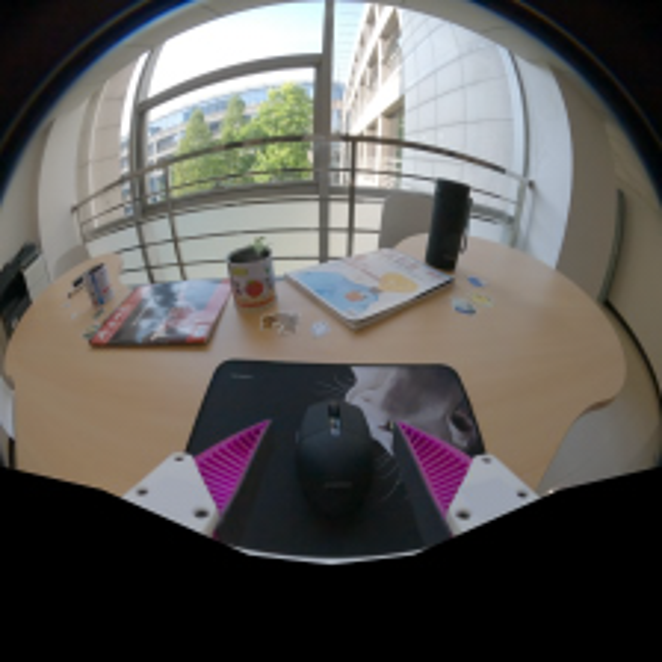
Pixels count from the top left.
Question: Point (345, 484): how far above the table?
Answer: 36 millimetres

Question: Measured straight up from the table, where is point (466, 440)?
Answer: 0 millimetres

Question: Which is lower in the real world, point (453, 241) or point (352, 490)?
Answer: point (352, 490)

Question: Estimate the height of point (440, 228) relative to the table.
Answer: 97 millimetres

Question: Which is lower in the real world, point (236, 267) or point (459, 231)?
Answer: point (236, 267)

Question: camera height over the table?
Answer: 223 millimetres

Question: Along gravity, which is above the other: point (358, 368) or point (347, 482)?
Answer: point (347, 482)

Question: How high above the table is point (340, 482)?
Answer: 38 millimetres

